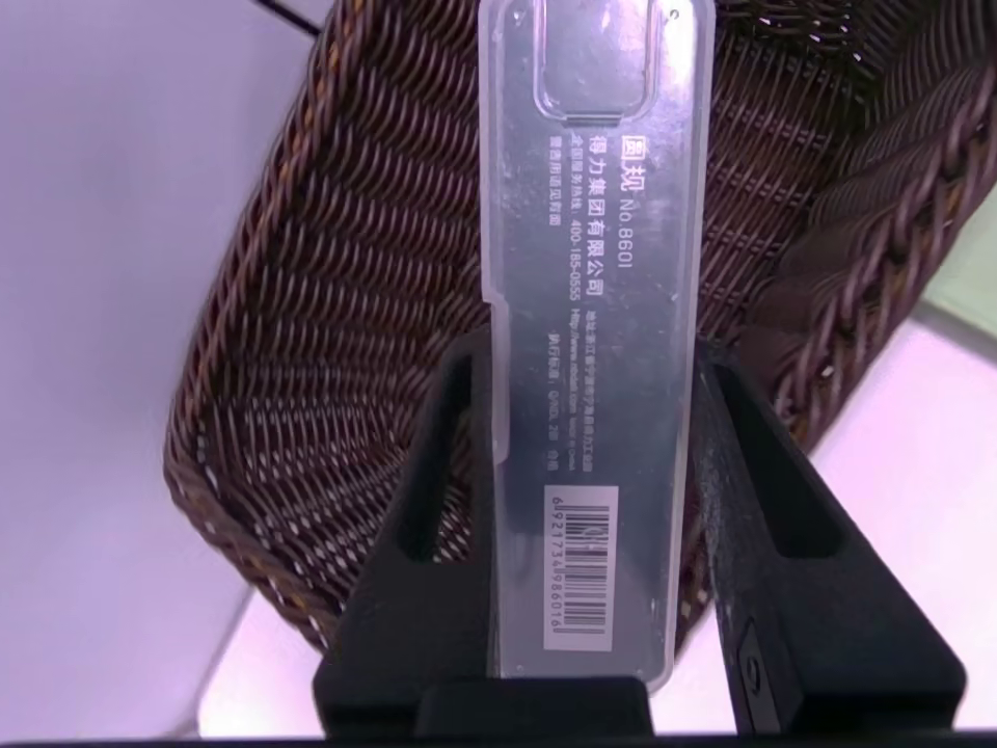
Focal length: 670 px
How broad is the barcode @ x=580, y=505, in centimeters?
1.6 centimeters.
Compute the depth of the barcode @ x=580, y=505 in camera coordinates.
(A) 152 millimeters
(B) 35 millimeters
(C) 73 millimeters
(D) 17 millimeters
(A) 152 millimeters
